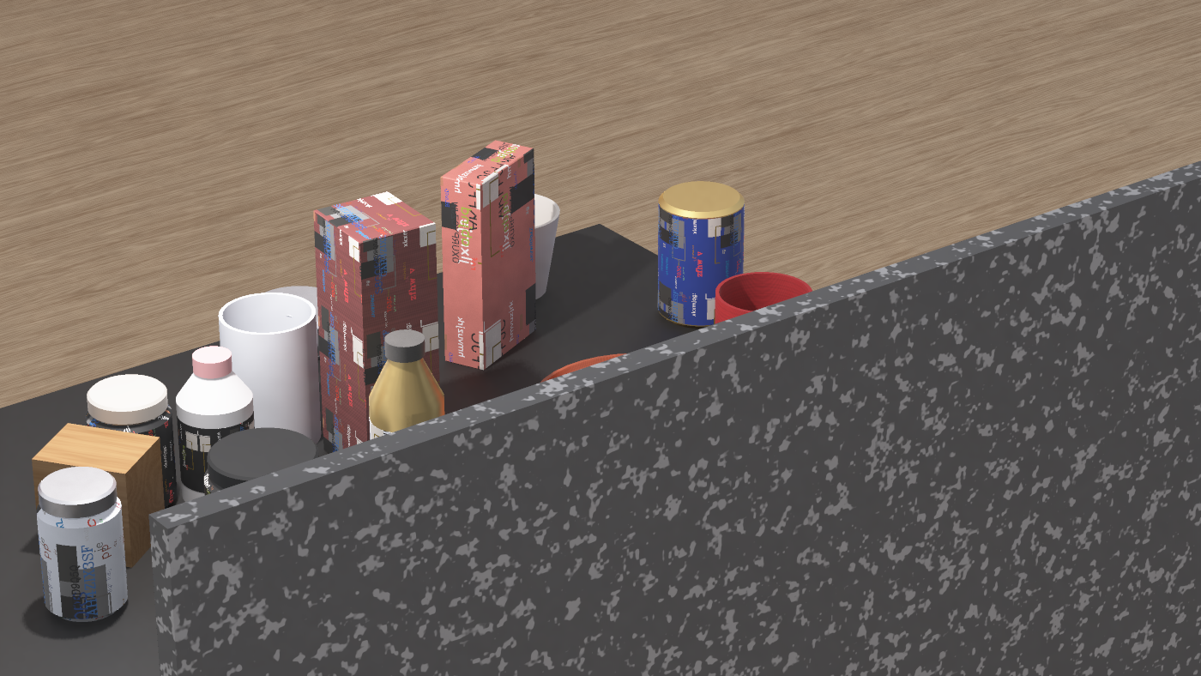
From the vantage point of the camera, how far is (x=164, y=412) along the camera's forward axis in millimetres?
2539

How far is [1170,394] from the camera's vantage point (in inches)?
88.34

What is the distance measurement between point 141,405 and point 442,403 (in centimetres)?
23.2

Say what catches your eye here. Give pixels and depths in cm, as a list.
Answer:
- bottle [208, 413]: 252.9 cm
- jar [81, 544]: 238.1 cm

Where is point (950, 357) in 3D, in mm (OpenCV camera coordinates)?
(221, 12, 2093)

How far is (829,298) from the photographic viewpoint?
6.614 feet

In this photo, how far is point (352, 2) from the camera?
5.523 meters

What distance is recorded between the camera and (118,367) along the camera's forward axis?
14.106ft

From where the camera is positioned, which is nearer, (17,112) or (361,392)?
(361,392)

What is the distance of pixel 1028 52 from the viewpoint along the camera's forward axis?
530.7 centimetres

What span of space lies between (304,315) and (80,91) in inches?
102.50

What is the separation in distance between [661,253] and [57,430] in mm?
539

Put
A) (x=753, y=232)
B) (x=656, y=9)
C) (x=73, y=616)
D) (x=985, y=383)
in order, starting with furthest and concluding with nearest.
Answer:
(x=656, y=9)
(x=753, y=232)
(x=73, y=616)
(x=985, y=383)

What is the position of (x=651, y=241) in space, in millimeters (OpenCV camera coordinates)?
(72, -136, 4652)

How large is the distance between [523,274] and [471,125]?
7.374 ft

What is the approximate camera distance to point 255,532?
1.798 metres

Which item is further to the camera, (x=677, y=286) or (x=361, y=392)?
(x=677, y=286)

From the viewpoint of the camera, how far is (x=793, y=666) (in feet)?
6.915
